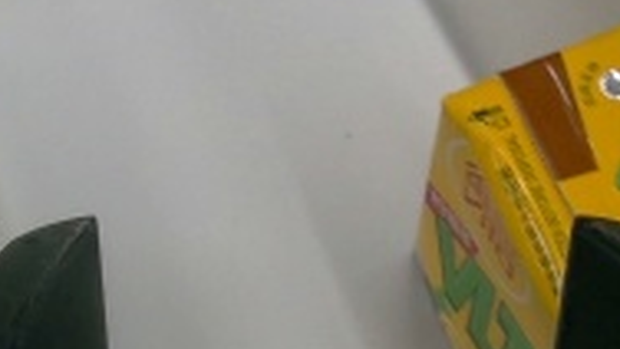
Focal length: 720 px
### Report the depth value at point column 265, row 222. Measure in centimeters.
24 cm

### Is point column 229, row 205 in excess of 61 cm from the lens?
nope

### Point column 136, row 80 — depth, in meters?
0.26 m

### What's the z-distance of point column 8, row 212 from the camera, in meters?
0.25 m

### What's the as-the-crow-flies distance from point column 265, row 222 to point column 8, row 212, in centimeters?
9 cm

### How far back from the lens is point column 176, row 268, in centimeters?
24 cm

